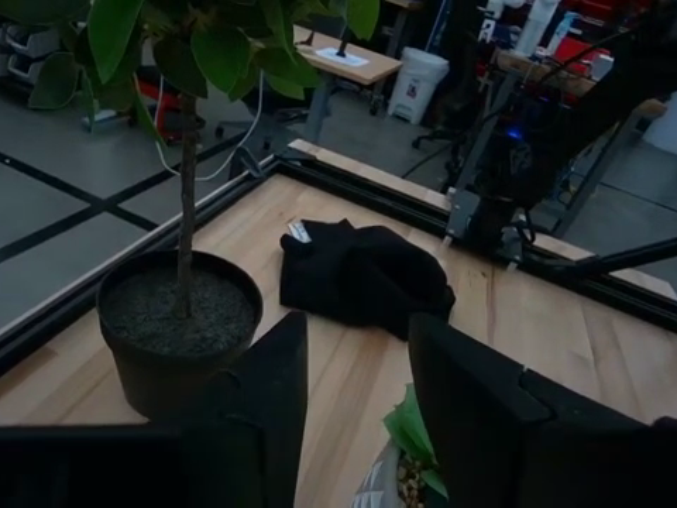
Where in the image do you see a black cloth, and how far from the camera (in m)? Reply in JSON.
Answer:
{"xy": [367, 275], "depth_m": 0.507}

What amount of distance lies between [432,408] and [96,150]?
9.492 feet

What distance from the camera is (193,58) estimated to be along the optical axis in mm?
183

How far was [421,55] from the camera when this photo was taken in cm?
427.9

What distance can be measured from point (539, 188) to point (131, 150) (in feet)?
8.445

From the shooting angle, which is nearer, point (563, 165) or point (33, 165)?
point (563, 165)

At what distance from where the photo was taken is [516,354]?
1.843 ft

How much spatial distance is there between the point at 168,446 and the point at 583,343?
0.687 m

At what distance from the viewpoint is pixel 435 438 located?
8.9 cm

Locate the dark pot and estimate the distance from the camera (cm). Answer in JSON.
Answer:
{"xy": [177, 332], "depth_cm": 32.8}

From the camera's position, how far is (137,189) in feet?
7.643

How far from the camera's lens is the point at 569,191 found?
3233 mm

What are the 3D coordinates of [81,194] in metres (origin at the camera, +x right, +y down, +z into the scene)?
(-1.247, -0.291, 2.151)

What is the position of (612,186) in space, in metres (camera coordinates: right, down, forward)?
(2.480, -0.607, 4.222)

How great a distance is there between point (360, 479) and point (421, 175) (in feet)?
10.326

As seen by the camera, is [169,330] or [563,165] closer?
[169,330]

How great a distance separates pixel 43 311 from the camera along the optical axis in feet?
1.274

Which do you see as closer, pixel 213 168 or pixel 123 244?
pixel 123 244

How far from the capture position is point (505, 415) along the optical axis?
62 mm
